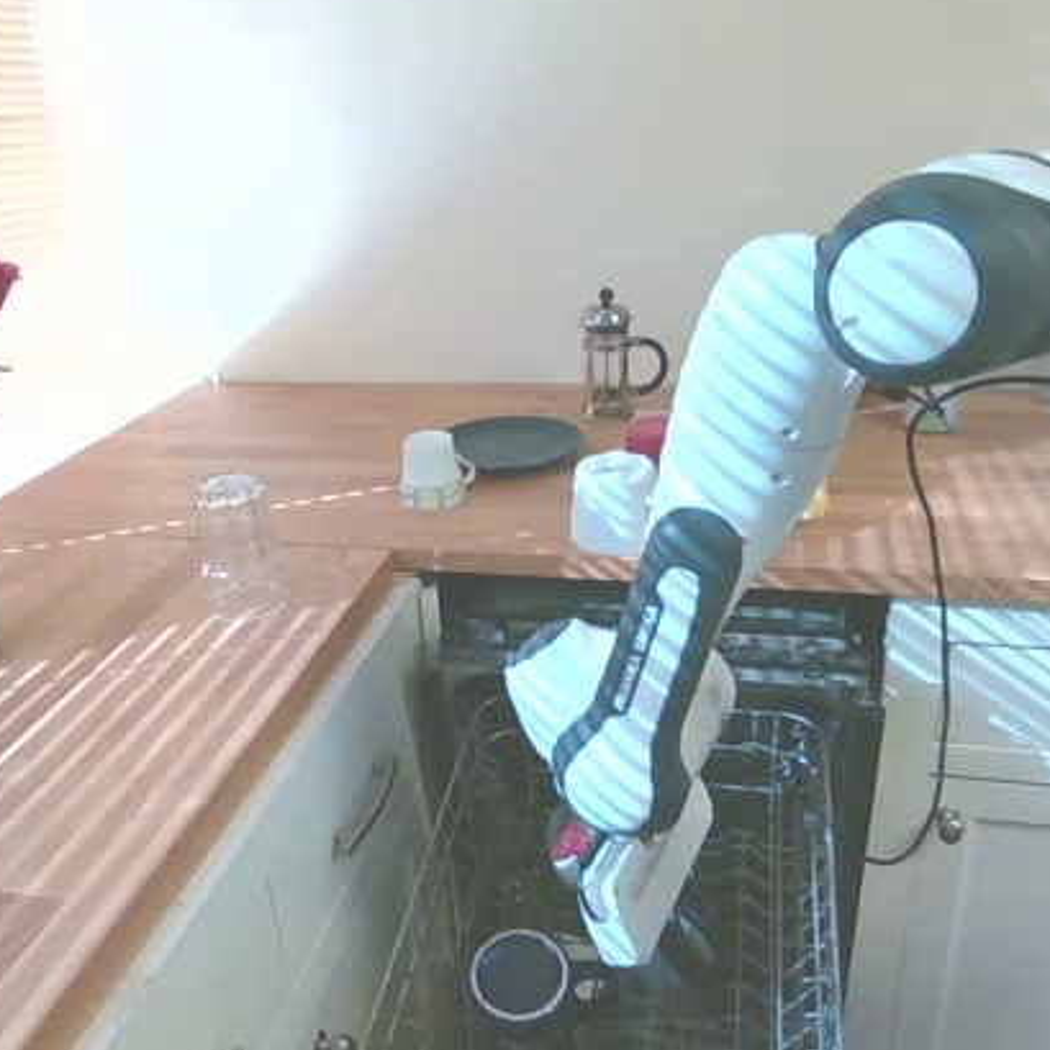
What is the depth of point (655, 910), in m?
0.827
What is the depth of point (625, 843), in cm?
83.1
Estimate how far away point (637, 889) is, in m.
0.822
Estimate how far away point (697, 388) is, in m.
0.647
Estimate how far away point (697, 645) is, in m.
0.651
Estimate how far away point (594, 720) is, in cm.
70.0
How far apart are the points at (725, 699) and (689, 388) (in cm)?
25.8
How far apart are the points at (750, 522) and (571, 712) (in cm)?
24.9
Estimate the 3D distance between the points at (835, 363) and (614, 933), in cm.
47.1
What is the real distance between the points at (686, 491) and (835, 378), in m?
0.112
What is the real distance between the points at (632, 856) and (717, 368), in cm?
41.9
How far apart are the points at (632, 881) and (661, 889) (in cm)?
3.7
